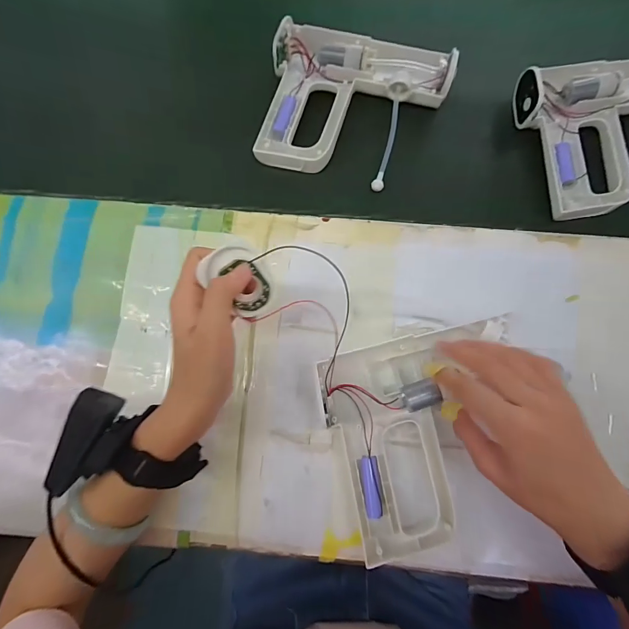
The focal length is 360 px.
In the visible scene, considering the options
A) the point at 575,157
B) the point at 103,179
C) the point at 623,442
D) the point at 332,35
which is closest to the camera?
the point at 623,442

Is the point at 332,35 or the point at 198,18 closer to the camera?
the point at 332,35

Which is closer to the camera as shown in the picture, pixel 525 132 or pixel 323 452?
pixel 323 452

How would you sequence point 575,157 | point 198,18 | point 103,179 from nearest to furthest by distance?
point 575,157
point 198,18
point 103,179

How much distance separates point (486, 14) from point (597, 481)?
65.7cm

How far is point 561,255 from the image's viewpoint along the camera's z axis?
38.9cm

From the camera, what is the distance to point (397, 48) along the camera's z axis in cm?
44.4

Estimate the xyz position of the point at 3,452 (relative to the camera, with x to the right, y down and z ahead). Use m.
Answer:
(-0.318, 0.141, 0.365)

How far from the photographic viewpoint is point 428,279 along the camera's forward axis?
1.290 ft

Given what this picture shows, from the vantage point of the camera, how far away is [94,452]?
0.246 meters

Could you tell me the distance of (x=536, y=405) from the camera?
0.793 ft

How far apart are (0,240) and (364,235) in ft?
1.375

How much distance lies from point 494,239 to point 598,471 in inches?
9.76

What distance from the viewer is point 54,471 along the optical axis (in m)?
0.253

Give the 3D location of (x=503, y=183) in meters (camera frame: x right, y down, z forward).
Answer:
(0.237, -0.164, 0.448)

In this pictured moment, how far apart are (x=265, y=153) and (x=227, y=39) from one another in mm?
336

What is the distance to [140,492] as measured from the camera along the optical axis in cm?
29.3

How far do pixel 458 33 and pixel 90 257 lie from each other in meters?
0.636

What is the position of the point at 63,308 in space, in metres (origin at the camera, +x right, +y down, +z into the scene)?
(-0.273, -0.006, 0.389)

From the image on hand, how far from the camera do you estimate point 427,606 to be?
426mm

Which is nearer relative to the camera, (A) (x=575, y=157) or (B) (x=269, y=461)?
(B) (x=269, y=461)

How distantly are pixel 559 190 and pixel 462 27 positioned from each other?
0.353 m

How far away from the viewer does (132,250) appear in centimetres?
39.4
